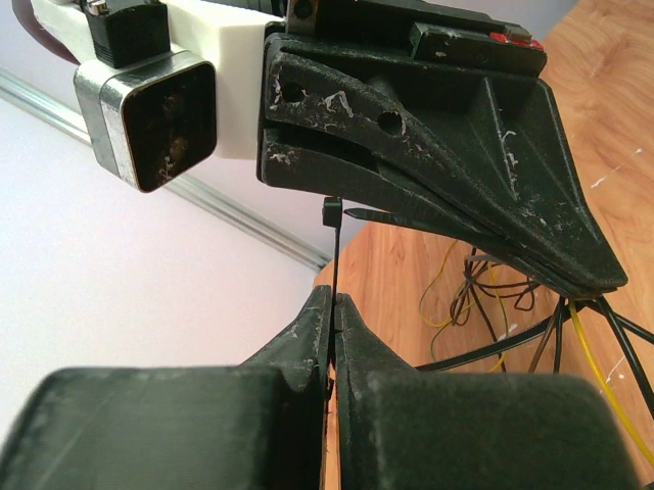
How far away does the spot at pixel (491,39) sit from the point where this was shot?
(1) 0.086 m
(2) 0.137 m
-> (2)
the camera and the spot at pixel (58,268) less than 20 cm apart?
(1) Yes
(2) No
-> (2)
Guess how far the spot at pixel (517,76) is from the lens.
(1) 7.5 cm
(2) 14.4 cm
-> (2)
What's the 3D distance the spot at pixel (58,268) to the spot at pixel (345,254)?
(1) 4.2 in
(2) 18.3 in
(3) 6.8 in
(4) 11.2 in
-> (2)
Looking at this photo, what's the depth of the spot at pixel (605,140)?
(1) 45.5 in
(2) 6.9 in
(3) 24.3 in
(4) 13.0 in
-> (4)
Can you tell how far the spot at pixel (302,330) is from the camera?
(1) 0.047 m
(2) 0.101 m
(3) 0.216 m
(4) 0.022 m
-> (2)
